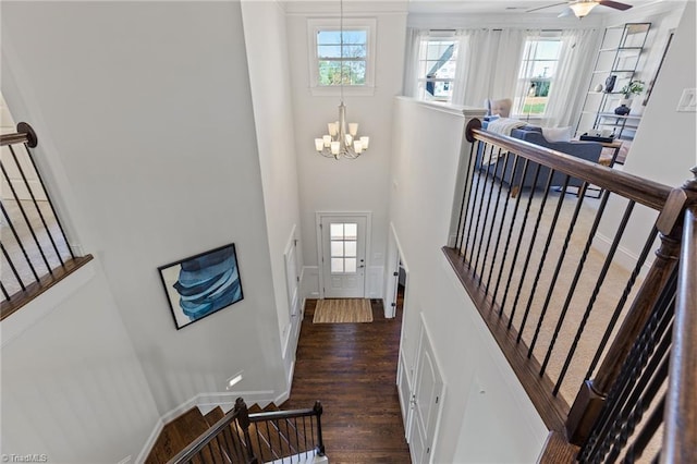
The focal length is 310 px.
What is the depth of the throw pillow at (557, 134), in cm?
387.7
